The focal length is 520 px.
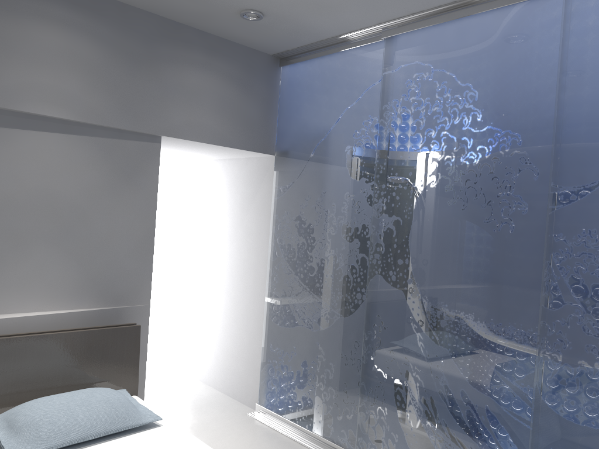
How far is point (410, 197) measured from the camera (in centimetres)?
301

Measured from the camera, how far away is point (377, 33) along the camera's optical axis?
327 cm

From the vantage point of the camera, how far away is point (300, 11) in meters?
3.07

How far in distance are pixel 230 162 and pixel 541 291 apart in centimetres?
281

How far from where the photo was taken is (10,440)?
88.7 inches

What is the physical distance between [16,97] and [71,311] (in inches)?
47.9

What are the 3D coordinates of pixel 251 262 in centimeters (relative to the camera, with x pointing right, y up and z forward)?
(-39, -30, 419)

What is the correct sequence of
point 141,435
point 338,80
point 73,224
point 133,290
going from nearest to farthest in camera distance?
point 141,435
point 73,224
point 133,290
point 338,80

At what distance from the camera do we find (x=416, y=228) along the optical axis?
297 centimetres

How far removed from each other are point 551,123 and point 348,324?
1686 millimetres

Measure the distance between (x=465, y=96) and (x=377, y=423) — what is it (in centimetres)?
196

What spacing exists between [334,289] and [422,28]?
170 centimetres

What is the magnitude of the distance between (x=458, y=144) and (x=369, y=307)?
111 centimetres

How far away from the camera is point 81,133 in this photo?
3034 millimetres

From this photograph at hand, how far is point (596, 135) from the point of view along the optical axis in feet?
7.44

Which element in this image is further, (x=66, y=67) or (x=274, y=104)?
(x=274, y=104)

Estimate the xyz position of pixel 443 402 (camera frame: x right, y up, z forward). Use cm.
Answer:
(78, -96, 279)

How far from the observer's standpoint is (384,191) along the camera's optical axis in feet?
10.3

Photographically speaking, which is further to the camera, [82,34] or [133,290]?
[133,290]

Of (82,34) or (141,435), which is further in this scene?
(82,34)

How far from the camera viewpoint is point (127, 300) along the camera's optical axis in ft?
10.8

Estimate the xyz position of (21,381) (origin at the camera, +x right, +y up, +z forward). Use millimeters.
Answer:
(-1437, -812, 2681)

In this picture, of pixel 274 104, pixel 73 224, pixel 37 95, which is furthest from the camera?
pixel 274 104
